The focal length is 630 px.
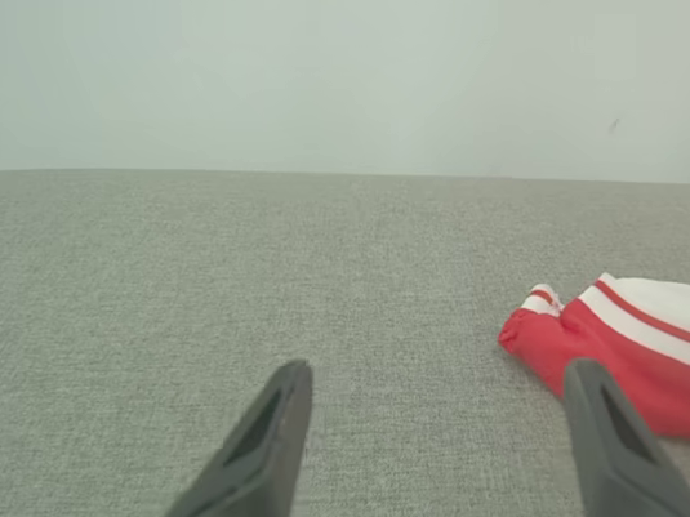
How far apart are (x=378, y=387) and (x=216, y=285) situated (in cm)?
10.4

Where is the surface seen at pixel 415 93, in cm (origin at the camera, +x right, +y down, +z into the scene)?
(6.7, -14.9, 59.5)

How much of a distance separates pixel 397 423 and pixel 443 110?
435 mm

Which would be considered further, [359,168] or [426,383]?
[359,168]

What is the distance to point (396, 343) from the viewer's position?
0.839 ft

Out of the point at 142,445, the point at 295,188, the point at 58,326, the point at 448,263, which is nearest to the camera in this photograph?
the point at 142,445

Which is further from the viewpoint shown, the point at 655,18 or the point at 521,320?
the point at 655,18

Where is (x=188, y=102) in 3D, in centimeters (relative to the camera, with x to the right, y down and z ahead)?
(-13.6, -13.6, 60.5)

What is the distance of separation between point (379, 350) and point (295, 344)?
35mm

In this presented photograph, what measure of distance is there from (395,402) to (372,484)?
0.124ft

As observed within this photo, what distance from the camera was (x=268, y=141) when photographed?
617 millimetres

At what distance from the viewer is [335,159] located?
622 millimetres

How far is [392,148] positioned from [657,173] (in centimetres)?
26.9

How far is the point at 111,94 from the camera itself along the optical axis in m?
0.605

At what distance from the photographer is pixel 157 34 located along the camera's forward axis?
0.583m

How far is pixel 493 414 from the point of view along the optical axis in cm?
21.8

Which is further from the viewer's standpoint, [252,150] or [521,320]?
[252,150]

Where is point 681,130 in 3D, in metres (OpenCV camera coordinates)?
(0.329, -0.127, 0.595)

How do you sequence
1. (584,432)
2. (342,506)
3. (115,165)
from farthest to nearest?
1. (115,165)
2. (342,506)
3. (584,432)

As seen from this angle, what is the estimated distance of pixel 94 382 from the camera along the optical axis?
246mm

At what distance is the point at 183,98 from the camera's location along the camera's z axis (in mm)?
604

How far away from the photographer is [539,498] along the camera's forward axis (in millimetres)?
187

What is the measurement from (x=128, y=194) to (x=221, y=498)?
0.365 metres
